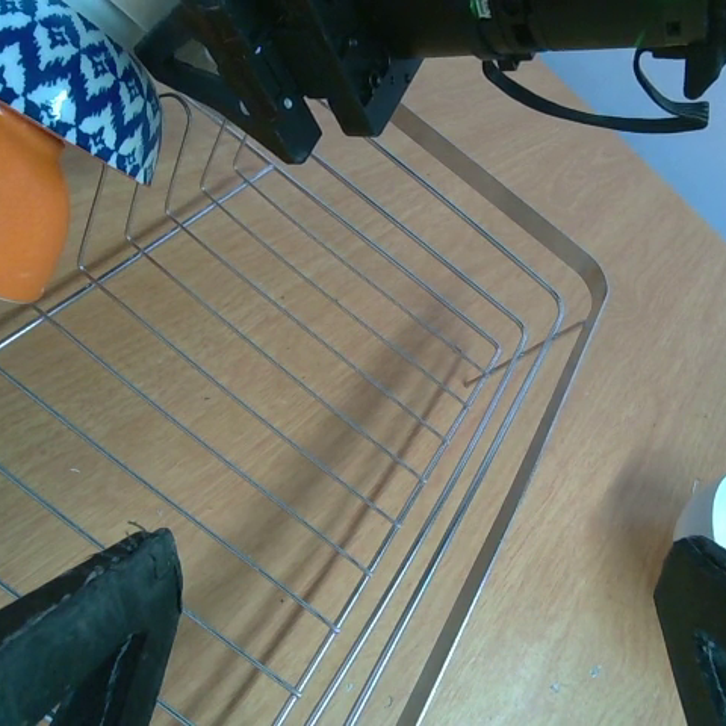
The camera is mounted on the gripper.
Gripper-to-orange bowl at <0, 185> alignment offset, please.
144 millimeters to the left and 38 millimeters up.
Gripper-to-patterned bowl at <34, 53> alignment offset, please.
132 millimeters to the left and 78 millimeters up.
How far ahead, along the approach direction, is the orange bowl at <0, 185> from the gripper fingers?
About 132 millimeters, forward only.
camera to the patterned bowl at <34, 53> distance pls
Estimated at 199 millimeters.
